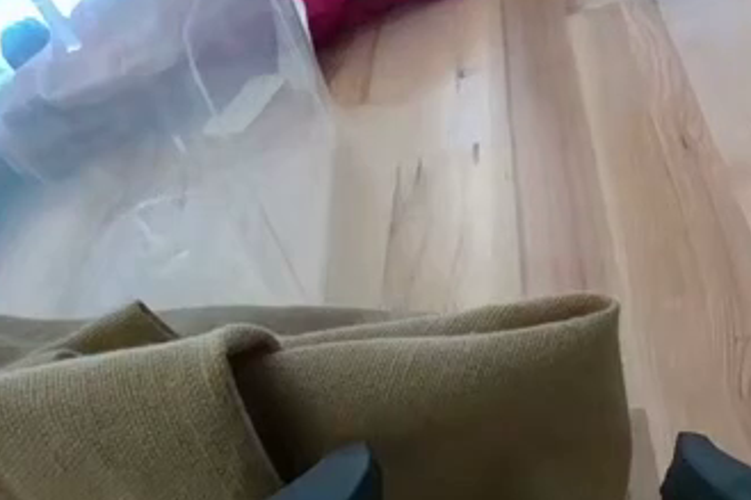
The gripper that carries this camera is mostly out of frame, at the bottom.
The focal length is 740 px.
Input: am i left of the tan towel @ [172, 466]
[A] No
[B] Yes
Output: A
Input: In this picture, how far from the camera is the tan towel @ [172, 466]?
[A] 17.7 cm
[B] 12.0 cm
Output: B
